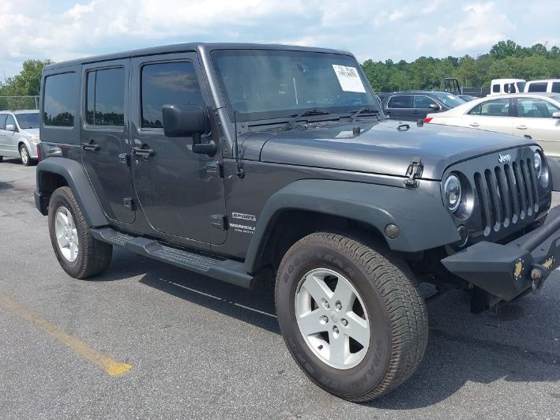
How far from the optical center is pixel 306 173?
332 centimetres

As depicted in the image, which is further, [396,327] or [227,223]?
[227,223]

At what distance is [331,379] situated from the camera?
319cm

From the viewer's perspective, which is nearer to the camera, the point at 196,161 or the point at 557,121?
the point at 196,161

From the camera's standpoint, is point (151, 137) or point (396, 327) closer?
point (396, 327)

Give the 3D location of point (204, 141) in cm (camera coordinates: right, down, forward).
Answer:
(-51, -46, 384)

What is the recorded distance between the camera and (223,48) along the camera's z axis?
13.1 feet

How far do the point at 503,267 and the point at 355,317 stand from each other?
0.84 meters

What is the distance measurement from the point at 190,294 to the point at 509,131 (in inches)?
326

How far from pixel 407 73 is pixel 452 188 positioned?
5687 centimetres

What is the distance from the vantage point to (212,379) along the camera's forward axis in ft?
11.6

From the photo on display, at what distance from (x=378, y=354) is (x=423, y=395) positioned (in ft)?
1.66

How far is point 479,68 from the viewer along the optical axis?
6903 centimetres

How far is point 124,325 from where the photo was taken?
448cm

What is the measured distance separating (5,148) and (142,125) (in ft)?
48.5

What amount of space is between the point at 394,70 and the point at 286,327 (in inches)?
2263

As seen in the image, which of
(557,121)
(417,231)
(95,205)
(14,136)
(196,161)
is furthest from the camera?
(14,136)

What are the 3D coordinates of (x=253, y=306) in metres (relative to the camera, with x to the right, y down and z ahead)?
(-0.21, 0.79, 4.68)

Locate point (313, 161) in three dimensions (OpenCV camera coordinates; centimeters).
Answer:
(19, -28, 330)

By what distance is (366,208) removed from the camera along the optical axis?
287 cm

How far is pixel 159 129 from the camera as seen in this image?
14.2 feet

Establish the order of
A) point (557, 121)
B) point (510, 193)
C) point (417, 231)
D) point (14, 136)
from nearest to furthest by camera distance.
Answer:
point (417, 231), point (510, 193), point (557, 121), point (14, 136)

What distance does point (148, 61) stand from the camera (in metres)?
4.41
